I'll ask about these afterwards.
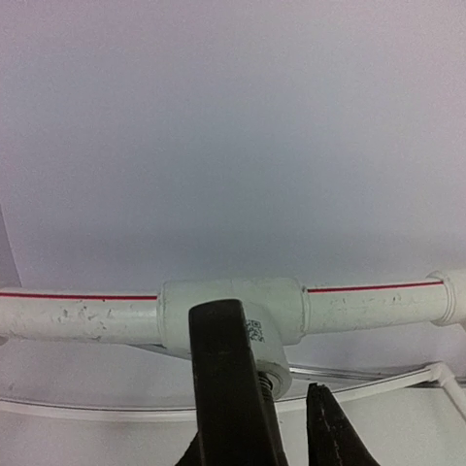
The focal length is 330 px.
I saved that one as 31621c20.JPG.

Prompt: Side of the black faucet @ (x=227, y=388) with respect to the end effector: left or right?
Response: That's left.

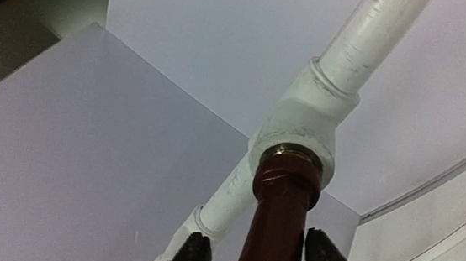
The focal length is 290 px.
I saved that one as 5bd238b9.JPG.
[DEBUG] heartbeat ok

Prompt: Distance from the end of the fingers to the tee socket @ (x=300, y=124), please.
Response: It's 53 mm.

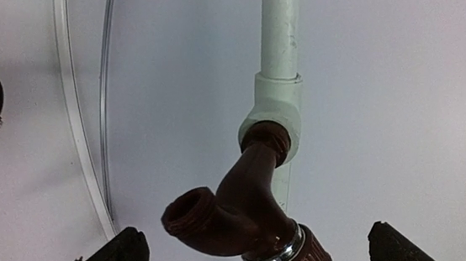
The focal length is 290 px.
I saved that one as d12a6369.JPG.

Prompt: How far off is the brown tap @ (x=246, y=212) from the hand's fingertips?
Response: About 13 mm from the brown tap @ (x=246, y=212).

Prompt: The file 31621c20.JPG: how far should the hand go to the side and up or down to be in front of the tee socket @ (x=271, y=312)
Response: Move 3 mm to the left and 4 mm up.

